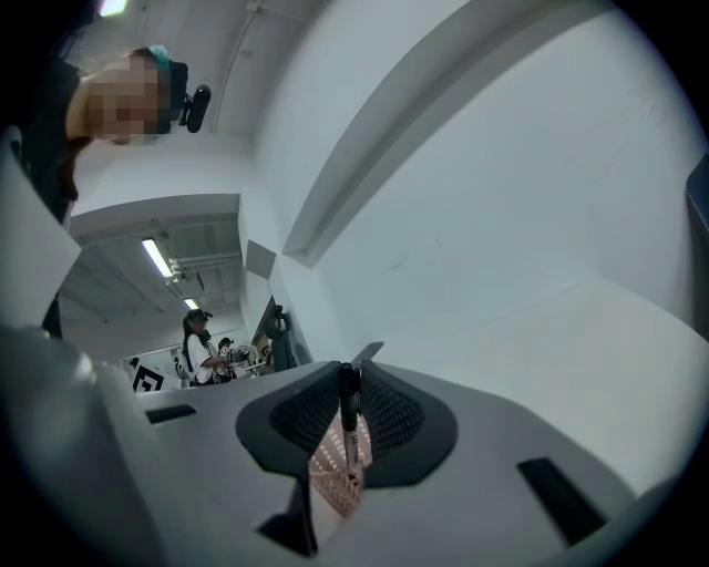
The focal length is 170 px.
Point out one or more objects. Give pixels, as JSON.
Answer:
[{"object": "marker", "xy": [348, 419]}, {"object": "pink mesh holder", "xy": [329, 478]}]

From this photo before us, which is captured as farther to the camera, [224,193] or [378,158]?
[224,193]

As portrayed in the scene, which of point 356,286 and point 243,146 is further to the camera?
point 243,146

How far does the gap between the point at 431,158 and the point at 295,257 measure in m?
0.920

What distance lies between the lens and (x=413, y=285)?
57.0 centimetres

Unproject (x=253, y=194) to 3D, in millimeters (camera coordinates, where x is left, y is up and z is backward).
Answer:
(772, 658, -1074)

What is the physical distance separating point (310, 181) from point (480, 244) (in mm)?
658

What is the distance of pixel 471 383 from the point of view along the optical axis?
45.1 centimetres

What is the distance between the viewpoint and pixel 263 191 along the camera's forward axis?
113.2 centimetres

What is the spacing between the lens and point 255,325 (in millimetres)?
2953

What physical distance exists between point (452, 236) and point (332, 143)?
1.672ft

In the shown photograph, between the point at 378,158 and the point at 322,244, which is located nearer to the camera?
the point at 378,158

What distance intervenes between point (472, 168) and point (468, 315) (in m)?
0.421

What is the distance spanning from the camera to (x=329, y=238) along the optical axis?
2.855 ft

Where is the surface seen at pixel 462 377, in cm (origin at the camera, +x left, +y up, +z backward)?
(-37.3, -33.4, -47.3)

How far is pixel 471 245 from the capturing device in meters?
0.407

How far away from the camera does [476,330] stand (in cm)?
42.9

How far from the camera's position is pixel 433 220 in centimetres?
47.0
